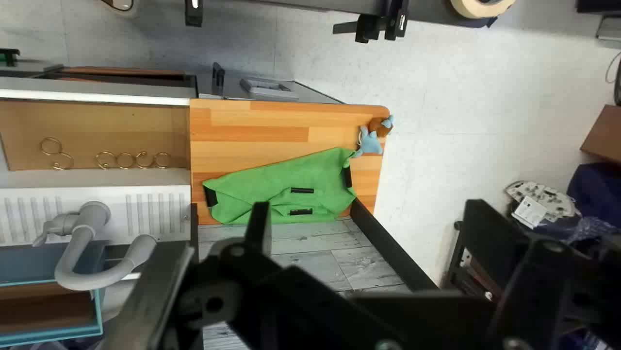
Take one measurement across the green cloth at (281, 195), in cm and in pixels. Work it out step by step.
Physical size ≈ 26.6 cm
Endpoints: (211, 213), (344, 181)
Size in pixels = √((344 - 211)² + (213 - 181)²) = 137 px
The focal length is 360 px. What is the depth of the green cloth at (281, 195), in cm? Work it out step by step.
Depth = focal length × physical size / size in pixels = 360 × 26.6 / 137 = 69.9 cm
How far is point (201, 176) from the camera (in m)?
0.649
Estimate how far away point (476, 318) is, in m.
0.087
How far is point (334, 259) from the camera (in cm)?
61.9
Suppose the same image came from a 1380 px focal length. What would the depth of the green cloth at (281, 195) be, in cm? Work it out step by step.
Depth = focal length × physical size / size in pixels = 1380 × 26.6 / 137 = 267.9 cm
